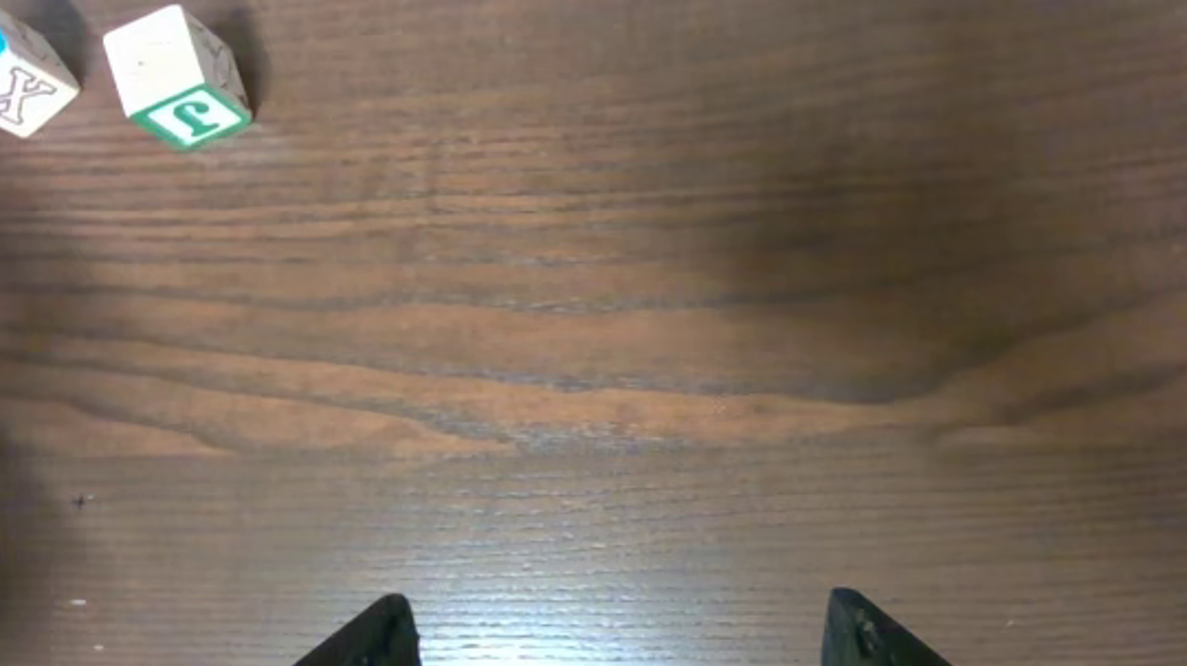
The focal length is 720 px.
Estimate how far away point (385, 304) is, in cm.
25.0
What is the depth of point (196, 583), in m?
0.25
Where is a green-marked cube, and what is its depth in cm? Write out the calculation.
Position in the image: (170, 62)
Edge pixels: (122, 97), (233, 60)
Span in the image = √((233 - 122)² + (97 - 60)²) = 117 px
Physical span ≈ 3.8 cm
Depth = focal length · physical span / span in the image = 720 · 3.8 / 117 = 23.4 cm
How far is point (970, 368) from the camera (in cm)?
22.7
